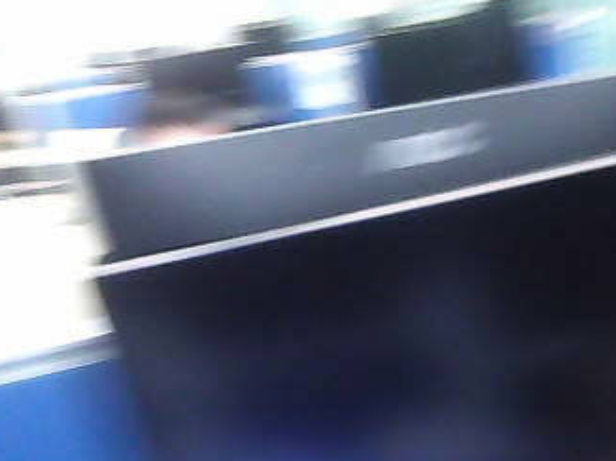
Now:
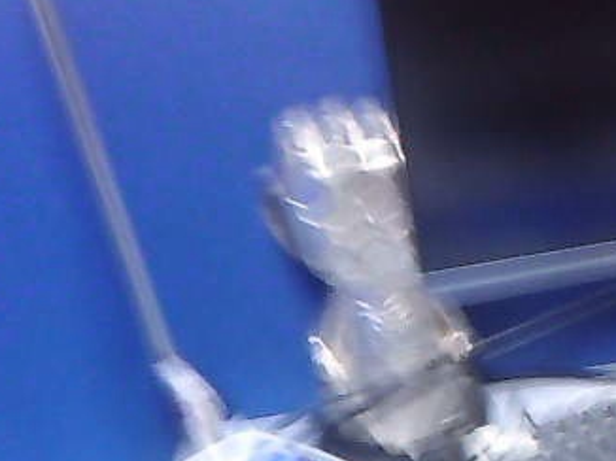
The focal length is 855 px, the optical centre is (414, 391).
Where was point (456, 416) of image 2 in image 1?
out of view
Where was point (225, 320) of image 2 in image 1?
out of view
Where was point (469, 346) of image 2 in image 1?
out of view
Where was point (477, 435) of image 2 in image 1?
out of view
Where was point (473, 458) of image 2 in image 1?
out of view
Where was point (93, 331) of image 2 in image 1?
out of view
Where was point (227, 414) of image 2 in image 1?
out of view
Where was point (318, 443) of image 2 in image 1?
out of view
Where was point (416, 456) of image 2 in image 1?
out of view
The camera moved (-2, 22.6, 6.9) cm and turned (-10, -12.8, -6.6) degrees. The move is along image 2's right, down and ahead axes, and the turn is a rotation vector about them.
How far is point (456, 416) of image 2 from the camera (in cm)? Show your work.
Same point in image 1: out of view, so can't triangulate
Depth ≈ 64.9 cm
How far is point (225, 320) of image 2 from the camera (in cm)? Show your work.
Same point in image 1: out of view, so can't triangulate
Depth ≈ 73.1 cm
